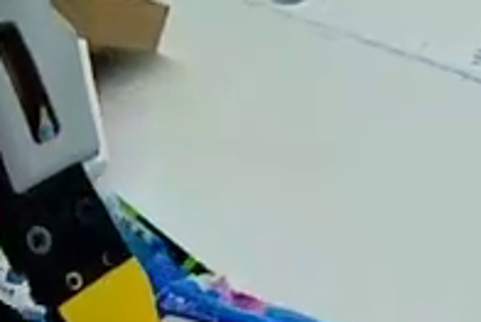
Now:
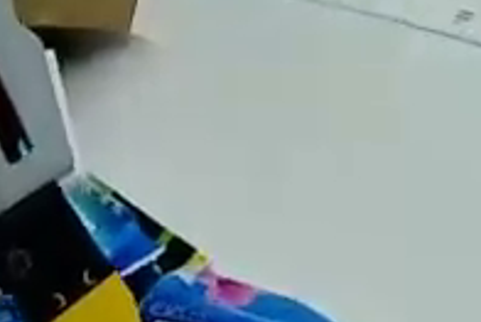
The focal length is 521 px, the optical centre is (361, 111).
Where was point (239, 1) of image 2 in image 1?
[264, 27]
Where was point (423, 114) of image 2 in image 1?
[436, 152]
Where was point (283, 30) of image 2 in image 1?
[305, 58]
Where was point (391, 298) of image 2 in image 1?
out of view
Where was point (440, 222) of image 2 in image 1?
[447, 258]
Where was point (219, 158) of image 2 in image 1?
[241, 184]
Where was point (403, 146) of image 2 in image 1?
[416, 182]
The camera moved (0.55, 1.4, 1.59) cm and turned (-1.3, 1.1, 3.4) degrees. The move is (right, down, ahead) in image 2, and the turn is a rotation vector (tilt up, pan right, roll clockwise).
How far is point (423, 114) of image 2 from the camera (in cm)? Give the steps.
In image 1: (436, 152)
Lens distortion: small
Without the rotation = (436, 152) rotated by (1.3, -1.1, -3.4) degrees = (428, 136)
Shift in y = 136 − 114 = 22 px
Pixels from centre = 136 − 111 = 25 px
Depth = (focal length × move down − pixels from centre × move ahead) ÷ shift = (521 × 1.4 − 25 × 1.59) ÷ 22 = (729.4 − 39.75) ÷ 22 = 689.65 ÷ 22 = 31.3 cm
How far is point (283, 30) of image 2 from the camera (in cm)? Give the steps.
In image 1: (305, 58)
Lens distortion: small
Without the rotation = (305, 58) rotated by (1.3, -1.1, -3.4) degrees = (291, 50)
Shift in y = 50 − 30 = 20 px
Pixels from centre = 50 − 111 = -61 px
Depth = (focal length × move down − pixels from centre × move ahead) ÷ shift = (521 × 1.4 − (-61) × 1.59) ÷ 20 = (729.4 − (-96.99)) ÷ 20 = 826.39 ÷ 20 = 41.3 cm
